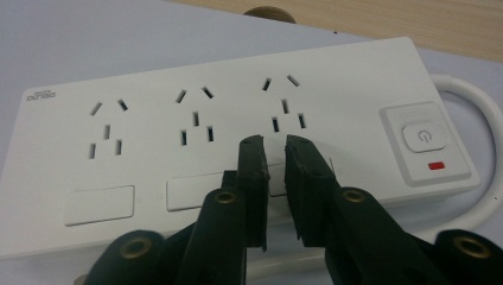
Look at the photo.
Dragging a cursor across the photo from the right edge to the left edge, which would it pass first, the white power strip or the power button at (425, 137)? The power button
With the origin at the white power strip and x increasing to the right in the image, is the power button at (425, 137)'s x coordinate positive or negative? Positive
